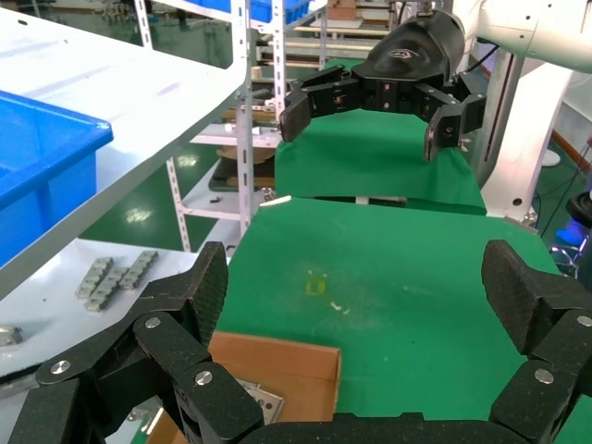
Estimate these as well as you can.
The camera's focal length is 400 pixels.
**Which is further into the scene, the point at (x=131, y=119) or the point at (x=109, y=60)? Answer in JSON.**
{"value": "point at (x=109, y=60)"}

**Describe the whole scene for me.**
The view looks past black gripper fingers at a green work surface with a cardboard box at its near edge. On the left are white metal shelves holding a blue bin and some grey parts. A white robot arm with another black gripper reaches in from the upper right, and the floor behind is green.

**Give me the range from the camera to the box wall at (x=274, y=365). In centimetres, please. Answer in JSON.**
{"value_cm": 52.9}

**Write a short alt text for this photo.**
A black gripper's view of a green-covered work surface, with a robot arm and white metal shelving beyond it.

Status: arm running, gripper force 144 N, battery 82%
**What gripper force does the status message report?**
144 N

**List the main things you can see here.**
Black grippers, white robot arm, green surface, cardboard box, blue bin, white shelves, grey parts

